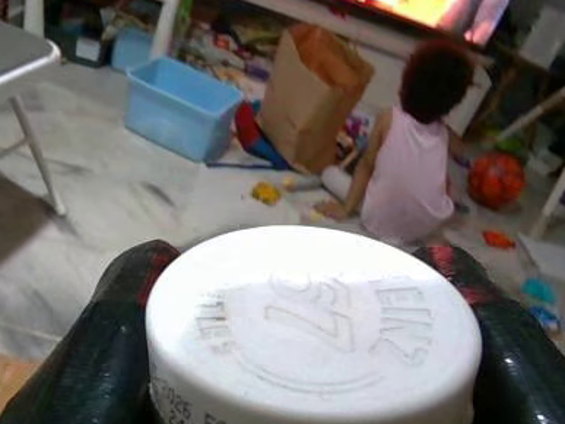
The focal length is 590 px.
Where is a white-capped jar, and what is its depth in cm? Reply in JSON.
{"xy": [316, 356], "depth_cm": 6.1}
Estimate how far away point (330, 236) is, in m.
0.101
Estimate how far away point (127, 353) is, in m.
0.063
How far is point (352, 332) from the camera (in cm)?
6.3
